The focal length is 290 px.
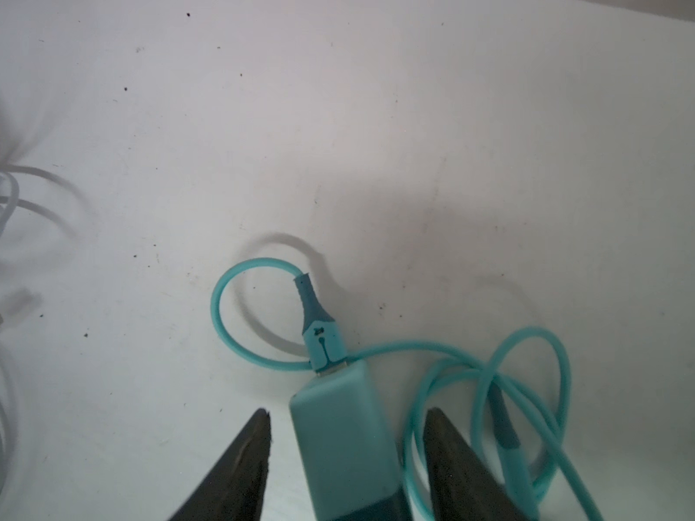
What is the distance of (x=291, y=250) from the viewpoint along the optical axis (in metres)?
0.14

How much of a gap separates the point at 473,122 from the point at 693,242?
10.6 cm

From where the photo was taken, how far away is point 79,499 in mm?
130

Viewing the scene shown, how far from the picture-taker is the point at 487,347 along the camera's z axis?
126 millimetres

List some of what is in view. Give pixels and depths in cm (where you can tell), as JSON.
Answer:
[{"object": "teal charger", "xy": [339, 433], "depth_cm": 8.9}, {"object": "teal cable", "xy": [216, 311]}]

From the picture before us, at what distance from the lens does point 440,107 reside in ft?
0.47

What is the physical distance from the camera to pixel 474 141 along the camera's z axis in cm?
14.0

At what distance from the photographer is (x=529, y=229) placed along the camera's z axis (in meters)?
0.13

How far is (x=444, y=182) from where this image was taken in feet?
0.45

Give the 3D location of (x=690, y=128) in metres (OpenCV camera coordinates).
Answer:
(0.159, -0.057, 0.133)

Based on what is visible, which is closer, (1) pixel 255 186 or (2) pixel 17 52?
(1) pixel 255 186

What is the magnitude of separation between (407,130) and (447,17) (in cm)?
6.5

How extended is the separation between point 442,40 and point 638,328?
155mm

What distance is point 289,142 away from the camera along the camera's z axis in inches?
5.83

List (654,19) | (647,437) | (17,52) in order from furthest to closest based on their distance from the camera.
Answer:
(17,52), (654,19), (647,437)

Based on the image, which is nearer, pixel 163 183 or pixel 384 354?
pixel 384 354

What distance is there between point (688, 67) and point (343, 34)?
169mm

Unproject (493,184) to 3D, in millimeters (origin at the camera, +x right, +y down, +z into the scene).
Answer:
(69, -33, 136)
